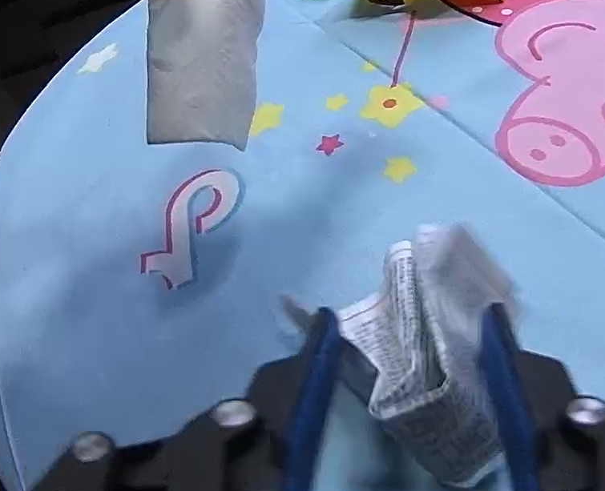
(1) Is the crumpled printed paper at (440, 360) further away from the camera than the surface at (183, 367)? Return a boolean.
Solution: False
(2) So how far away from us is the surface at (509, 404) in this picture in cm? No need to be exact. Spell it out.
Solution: Eight centimetres.
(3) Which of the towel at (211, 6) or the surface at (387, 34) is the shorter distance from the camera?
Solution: The towel at (211, 6).
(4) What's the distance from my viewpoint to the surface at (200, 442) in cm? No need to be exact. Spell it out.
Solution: Eight centimetres.
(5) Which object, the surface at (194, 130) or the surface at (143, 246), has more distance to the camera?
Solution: The surface at (143, 246).
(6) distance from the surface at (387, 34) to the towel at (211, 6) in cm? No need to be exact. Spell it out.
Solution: Fourteen centimetres.
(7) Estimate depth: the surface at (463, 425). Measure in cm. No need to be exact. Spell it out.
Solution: Eleven centimetres.
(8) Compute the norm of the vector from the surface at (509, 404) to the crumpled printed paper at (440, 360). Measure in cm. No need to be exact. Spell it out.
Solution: Three centimetres.
